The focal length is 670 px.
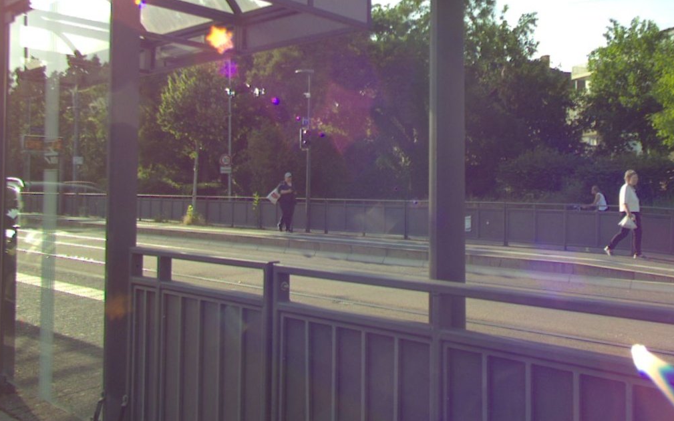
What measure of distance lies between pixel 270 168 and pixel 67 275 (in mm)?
22806

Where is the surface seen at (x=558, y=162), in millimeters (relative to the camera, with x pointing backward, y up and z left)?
(-26445, 1886, -8932)

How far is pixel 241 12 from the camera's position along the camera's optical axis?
5.26m

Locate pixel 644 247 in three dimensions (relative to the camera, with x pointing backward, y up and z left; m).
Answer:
(-12.78, -0.70, -5.98)

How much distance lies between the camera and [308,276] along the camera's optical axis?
39.3 ft

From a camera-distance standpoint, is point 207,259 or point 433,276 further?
point 207,259

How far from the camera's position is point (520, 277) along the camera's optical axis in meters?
11.5

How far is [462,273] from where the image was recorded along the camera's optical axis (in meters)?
12.2

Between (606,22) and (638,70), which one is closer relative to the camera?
(638,70)

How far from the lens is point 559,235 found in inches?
552

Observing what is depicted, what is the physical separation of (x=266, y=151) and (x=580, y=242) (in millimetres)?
20074

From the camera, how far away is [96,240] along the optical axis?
20.8m

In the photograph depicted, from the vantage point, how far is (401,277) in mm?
11855

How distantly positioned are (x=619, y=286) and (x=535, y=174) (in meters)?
16.6

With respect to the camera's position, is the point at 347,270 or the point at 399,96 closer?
the point at 347,270

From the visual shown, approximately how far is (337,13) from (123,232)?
1813 cm

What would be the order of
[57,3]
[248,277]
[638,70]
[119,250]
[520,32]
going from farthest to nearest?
1. [520,32]
2. [638,70]
3. [119,250]
4. [248,277]
5. [57,3]

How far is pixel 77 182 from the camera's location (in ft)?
166

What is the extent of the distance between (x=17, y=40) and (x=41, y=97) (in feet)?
2.47

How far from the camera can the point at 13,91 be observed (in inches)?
158

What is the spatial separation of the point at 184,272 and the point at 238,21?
25.7ft

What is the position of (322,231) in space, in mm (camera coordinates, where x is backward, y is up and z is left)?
(-18871, -556, 402)

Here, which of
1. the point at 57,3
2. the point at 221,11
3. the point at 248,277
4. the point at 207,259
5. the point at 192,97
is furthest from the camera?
the point at 192,97
